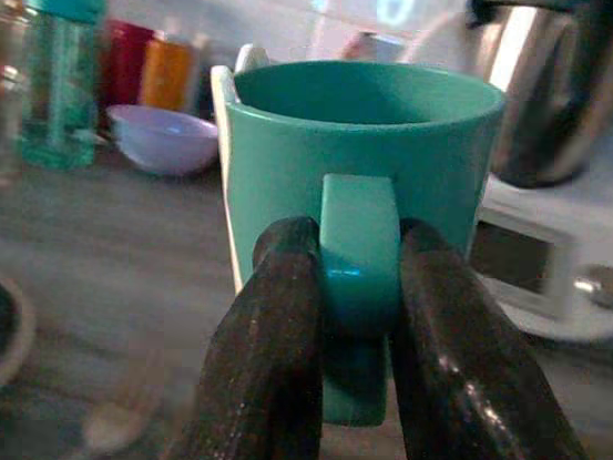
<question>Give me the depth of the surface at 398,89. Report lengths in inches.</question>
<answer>6.5</answer>
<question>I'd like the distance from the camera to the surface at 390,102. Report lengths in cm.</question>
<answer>16.9</answer>
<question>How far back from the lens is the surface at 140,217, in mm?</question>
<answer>440</answer>
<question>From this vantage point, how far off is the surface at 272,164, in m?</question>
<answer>0.101</answer>
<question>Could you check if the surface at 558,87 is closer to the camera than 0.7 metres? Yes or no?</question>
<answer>Yes.</answer>
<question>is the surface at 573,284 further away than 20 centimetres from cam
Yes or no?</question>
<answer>Yes.</answer>
